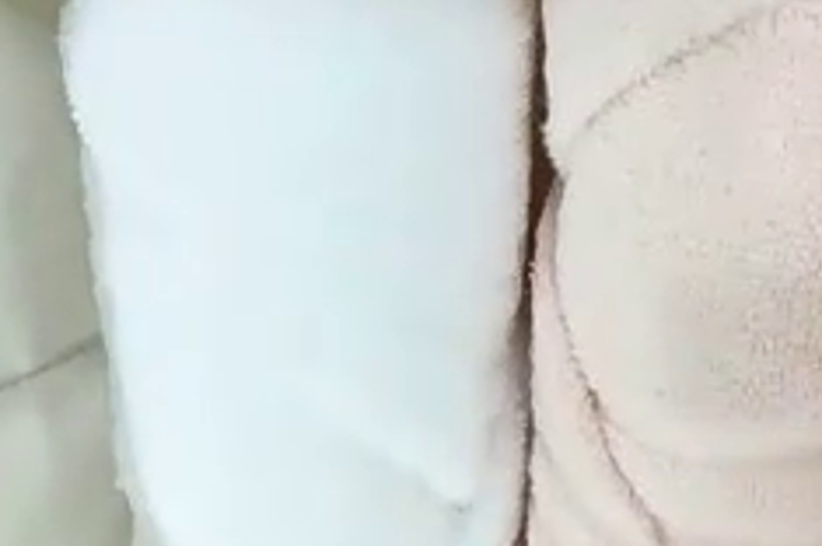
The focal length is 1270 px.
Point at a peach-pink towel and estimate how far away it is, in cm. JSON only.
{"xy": [753, 155], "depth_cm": 17.8}
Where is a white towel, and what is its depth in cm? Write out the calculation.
Pixel: (306, 327)
Opposite edges: (110, 355), (522, 355)
Apparent size = 522 - 110 = 412 px
Real size ≈ 6.9 cm
Distance from the camera = focal length * real size / apparent size = 1270 * 6.9 / 412 = 21.3 cm
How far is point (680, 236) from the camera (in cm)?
18.7
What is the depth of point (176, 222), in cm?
18.9
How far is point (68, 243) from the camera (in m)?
0.253
